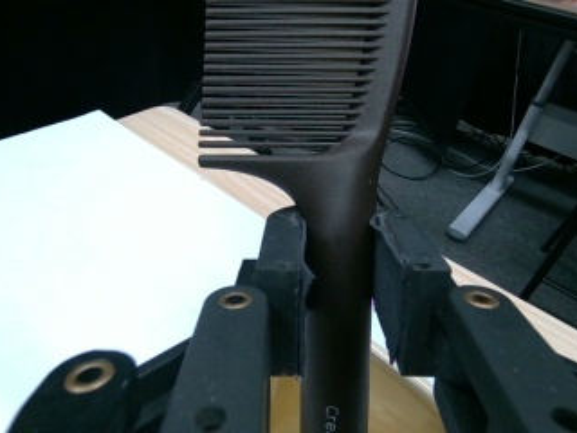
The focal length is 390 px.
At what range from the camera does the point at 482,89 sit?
4.988 feet

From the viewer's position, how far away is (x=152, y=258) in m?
0.324

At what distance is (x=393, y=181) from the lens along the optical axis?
5.013ft

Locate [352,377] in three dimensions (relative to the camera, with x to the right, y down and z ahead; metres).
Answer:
(0.015, 0.039, 0.093)

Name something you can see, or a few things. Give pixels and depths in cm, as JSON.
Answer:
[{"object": "dark brown comb", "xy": [320, 109], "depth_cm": 8.9}]

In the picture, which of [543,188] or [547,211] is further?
[543,188]

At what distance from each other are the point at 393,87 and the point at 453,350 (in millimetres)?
58

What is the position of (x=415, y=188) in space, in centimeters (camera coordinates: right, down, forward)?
(49.1, -10.8, 149.4)

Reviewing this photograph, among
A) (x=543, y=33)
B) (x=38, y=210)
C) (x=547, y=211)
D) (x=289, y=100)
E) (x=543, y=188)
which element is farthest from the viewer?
(x=543, y=188)

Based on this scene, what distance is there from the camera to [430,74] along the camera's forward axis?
4.596 feet

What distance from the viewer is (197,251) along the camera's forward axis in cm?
33.2

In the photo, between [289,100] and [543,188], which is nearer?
[289,100]

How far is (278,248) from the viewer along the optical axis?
3.10 inches

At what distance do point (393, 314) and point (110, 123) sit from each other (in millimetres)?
480

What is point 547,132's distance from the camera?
128.9cm

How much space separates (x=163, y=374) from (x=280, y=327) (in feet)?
0.072

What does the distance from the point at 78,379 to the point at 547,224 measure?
1625 millimetres

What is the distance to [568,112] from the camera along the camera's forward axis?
4.002ft
